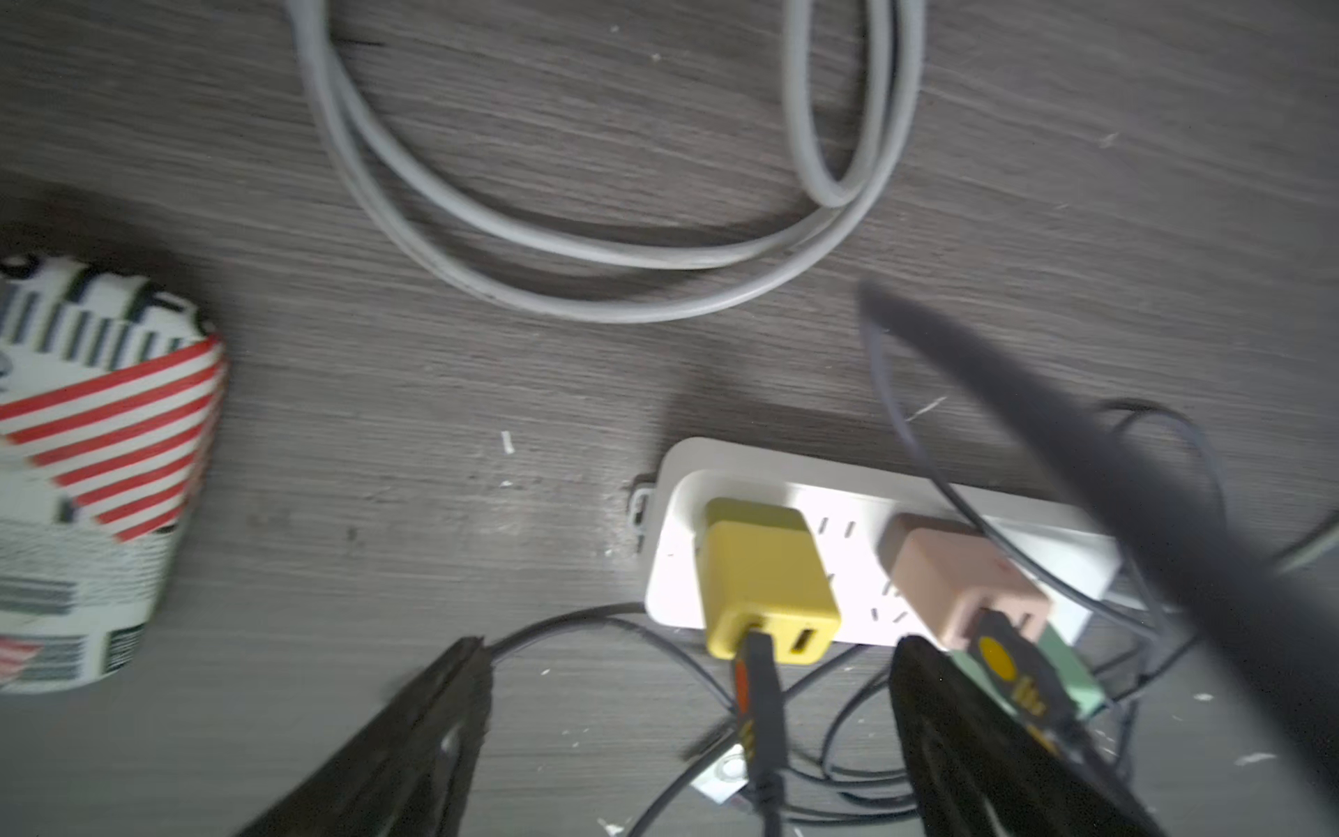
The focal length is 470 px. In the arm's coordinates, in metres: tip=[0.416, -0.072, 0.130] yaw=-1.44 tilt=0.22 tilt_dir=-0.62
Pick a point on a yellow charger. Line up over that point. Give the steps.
Yellow charger: pixel (764, 588)
Spot straight below the gripper: (642, 450)
Error right in the picture ≈ 0.032 m
Error up in the picture ≈ -0.017 m
Picture right, in the arm's axes = (cos(yaw), sin(yaw)) = (cos(-1.44), sin(-1.44)) = (0.130, -0.991)
Picture up, in the arm's axes = (-sin(yaw), cos(yaw)) = (0.991, 0.130)
Move = error right × picture right + error up × picture up = 0.032 × (0.130, -0.991) + (-0.017) × (0.991, 0.130) = (-0.013, -0.034) m
New position = tip + move = (0.416, -0.072) + (-0.013, -0.034) = (0.403, -0.106) m
Length of the move = √((-0.013)² + (-0.034)²) = 0.036 m
Lined up already (within 0.02 m)? 0.036 ≥ 0.02, so no
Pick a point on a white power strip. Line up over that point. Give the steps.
White power strip: pixel (848, 498)
Spot straight below the gripper: (642, 450)
Error right in the picture ≈ 0.080 m
Error up in the picture ≈ -0.013 m
Picture right, in the arm's axes = (cos(yaw), sin(yaw)) = (cos(-1.44), sin(-1.44)) = (0.130, -0.991)
Picture up, in the arm's axes = (-sin(yaw), cos(yaw)) = (0.991, 0.130)
Move = error right × picture right + error up × picture up = 0.080 × (0.130, -0.991) + (-0.013) × (0.991, 0.130) = (-0.002, -0.081) m
New position = tip + move = (0.416, -0.072) + (-0.002, -0.081) = (0.414, -0.153) m
Length of the move = √((-0.002)² + (-0.081)²) = 0.081 m
Lined up already (within 0.02 m)? 0.081 ≥ 0.02, so no
